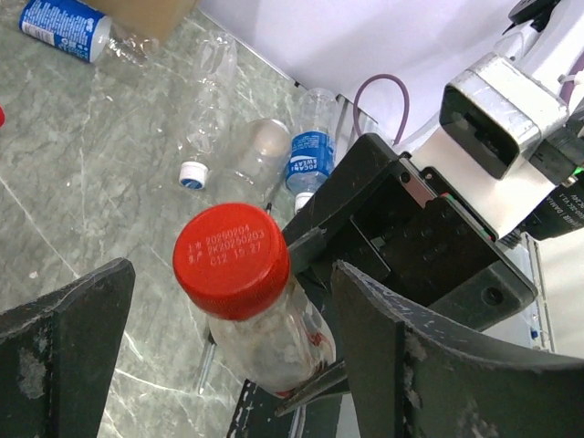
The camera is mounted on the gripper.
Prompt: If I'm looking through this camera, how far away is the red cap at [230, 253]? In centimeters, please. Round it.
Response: about 13 centimeters

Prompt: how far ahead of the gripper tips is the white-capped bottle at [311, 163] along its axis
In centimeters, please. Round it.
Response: about 30 centimeters

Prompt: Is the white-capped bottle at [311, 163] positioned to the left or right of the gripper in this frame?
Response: right

